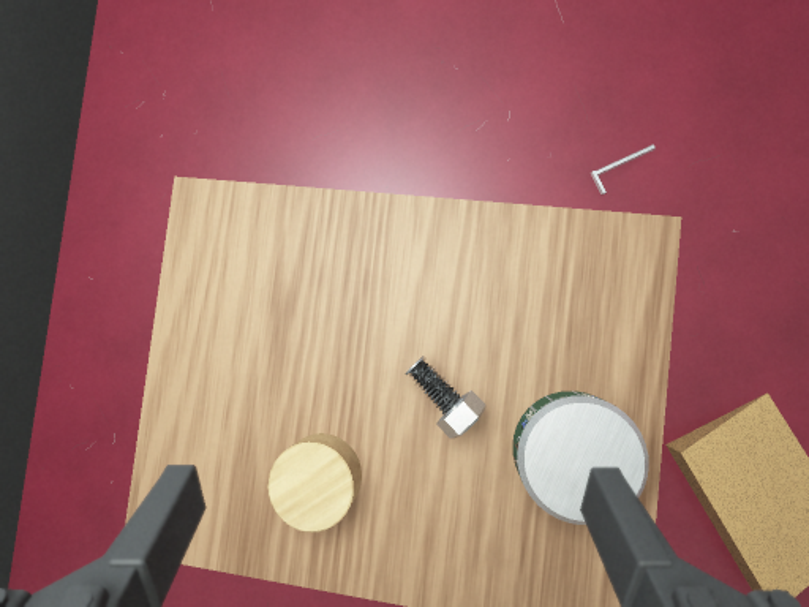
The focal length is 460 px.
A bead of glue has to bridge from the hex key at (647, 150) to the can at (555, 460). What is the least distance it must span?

6 in

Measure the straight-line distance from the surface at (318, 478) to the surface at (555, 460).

6 in

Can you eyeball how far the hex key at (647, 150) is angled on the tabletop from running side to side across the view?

24 deg

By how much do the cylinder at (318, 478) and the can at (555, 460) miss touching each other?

5 in

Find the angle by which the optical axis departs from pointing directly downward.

7 deg

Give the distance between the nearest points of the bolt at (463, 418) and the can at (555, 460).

1 in

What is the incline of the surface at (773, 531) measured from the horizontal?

16 deg

